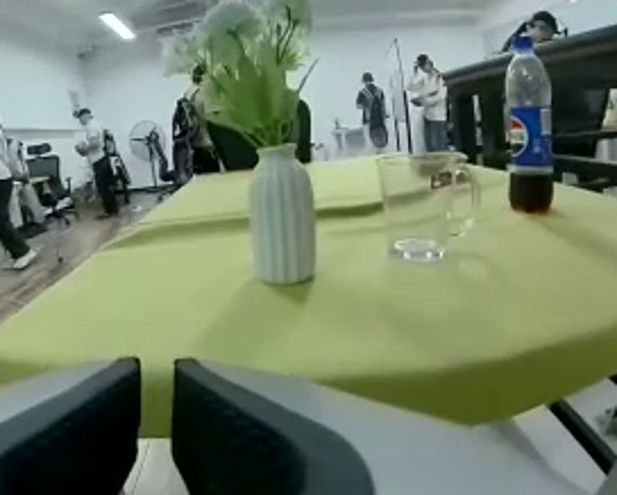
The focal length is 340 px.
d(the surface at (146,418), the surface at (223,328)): 8.6 cm.
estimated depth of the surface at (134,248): 43.6 cm.
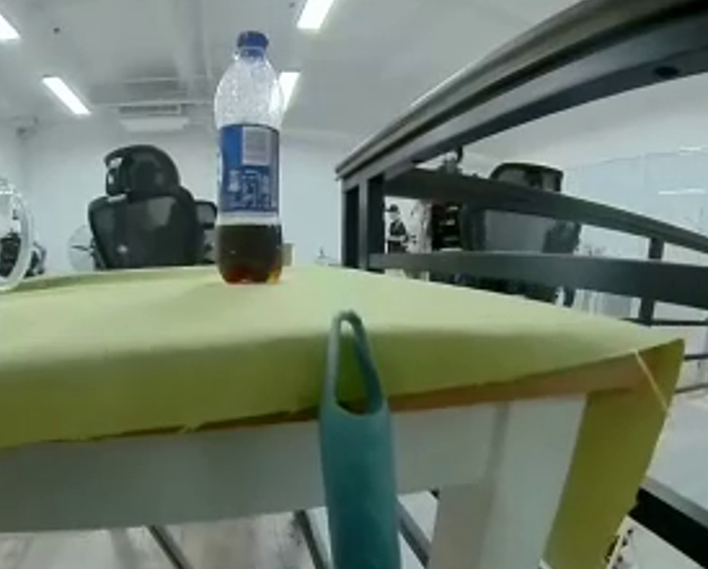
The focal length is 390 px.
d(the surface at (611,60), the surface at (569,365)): 30.5 cm.
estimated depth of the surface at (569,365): 11.8 cm.
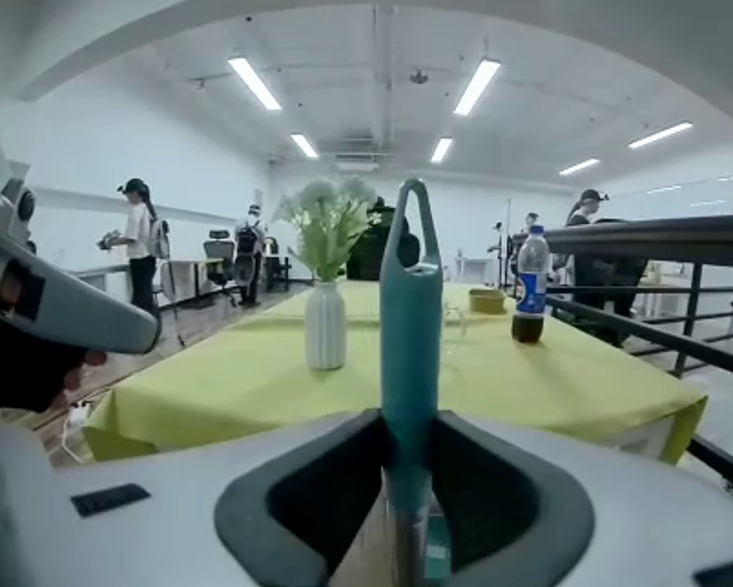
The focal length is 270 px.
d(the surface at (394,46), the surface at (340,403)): 384.4 cm.
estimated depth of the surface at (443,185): 536.0 cm.
